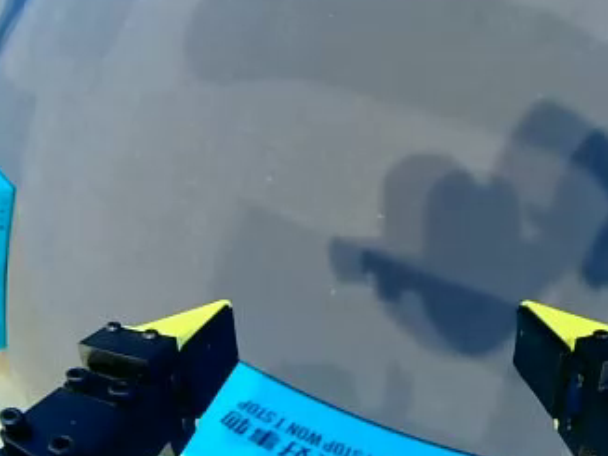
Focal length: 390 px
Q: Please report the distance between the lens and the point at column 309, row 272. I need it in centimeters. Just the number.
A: 32.6
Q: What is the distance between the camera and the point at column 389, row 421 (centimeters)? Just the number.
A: 30.9
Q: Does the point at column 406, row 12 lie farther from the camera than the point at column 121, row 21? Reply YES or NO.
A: NO
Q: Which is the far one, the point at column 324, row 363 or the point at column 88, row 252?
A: point at column 88, row 252
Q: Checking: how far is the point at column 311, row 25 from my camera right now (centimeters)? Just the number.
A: 31.6
